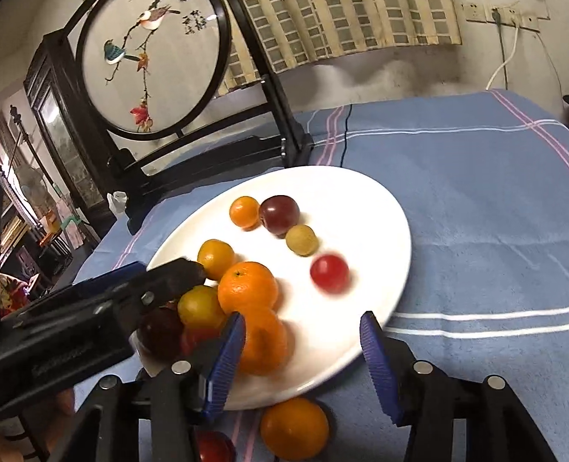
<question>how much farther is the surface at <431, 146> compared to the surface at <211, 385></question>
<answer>23.0 cm</answer>
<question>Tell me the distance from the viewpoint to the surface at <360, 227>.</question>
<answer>21.9 cm</answer>
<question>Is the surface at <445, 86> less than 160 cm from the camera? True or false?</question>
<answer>true</answer>
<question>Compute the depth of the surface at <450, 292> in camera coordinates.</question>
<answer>15.5 cm</answer>
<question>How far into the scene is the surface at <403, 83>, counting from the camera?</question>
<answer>79.3 cm</answer>
